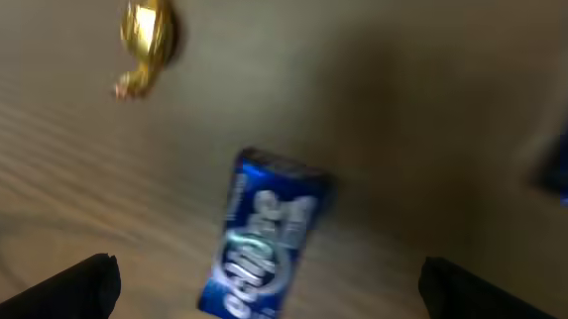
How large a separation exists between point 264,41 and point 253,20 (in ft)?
0.035

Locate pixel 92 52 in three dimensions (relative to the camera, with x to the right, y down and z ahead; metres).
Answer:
(-0.099, -0.056, 0.163)

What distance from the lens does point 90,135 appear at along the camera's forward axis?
0.566 feet

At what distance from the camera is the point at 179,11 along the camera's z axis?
15.3 centimetres

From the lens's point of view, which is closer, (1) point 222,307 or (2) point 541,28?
(2) point 541,28

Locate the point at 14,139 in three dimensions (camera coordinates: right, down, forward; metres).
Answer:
(-0.158, -0.012, 0.183)

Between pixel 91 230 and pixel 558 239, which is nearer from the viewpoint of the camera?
pixel 558 239

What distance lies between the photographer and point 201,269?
17.7cm

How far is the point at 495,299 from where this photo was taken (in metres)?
0.072

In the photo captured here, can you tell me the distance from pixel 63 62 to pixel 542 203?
9.53 inches

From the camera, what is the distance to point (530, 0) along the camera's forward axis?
0.132 metres

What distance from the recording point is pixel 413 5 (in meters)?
0.137

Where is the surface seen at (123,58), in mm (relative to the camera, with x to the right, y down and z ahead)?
(-82, -51, 162)

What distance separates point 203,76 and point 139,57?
0.099 ft

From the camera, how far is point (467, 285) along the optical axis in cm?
8.0

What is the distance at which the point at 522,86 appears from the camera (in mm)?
138

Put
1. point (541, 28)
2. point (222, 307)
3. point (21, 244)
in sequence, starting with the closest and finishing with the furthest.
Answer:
point (541, 28) → point (222, 307) → point (21, 244)

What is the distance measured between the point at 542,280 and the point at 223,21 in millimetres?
189

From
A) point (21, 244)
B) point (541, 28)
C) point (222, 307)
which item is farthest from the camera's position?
point (21, 244)

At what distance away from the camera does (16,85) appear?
0.577 ft

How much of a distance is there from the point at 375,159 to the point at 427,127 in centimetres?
2.7

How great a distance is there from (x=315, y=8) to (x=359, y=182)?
0.269 feet

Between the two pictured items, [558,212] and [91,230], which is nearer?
[558,212]
